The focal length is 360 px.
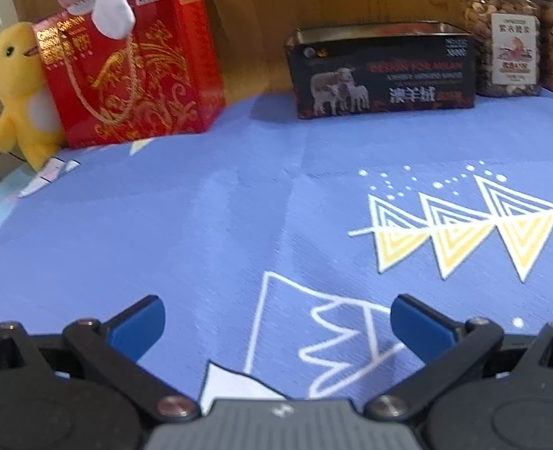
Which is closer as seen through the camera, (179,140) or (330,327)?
(330,327)

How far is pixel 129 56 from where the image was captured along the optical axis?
0.349 meters

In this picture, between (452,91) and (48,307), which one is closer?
(48,307)

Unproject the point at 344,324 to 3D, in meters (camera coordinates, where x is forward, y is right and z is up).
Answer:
(0.167, 0.033, -0.048)

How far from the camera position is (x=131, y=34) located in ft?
1.097

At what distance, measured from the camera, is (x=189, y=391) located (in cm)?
15.3

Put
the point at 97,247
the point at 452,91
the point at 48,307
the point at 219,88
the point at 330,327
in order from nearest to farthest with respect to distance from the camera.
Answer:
the point at 330,327 < the point at 48,307 < the point at 97,247 < the point at 452,91 < the point at 219,88

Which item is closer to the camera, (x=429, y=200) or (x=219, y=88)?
(x=429, y=200)

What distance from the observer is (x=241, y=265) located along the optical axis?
21.2 cm

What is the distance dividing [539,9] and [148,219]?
48.2 centimetres

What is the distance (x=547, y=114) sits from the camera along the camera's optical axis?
0.950 feet

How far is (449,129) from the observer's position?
0.974ft

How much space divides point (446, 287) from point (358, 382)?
69mm

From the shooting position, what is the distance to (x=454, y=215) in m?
0.208

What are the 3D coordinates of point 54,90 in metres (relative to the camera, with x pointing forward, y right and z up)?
(0.383, -0.291, 0.173)

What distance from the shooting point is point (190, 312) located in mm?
191

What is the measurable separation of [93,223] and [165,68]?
0.190m

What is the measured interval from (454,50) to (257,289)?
305 millimetres

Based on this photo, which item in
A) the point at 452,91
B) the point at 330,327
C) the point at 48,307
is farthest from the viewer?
the point at 452,91

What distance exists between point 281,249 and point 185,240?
0.069 m

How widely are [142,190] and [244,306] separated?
0.567 ft

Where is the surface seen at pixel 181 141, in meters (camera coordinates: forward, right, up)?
(0.374, -0.103, 0.089)

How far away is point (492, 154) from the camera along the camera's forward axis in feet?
0.814
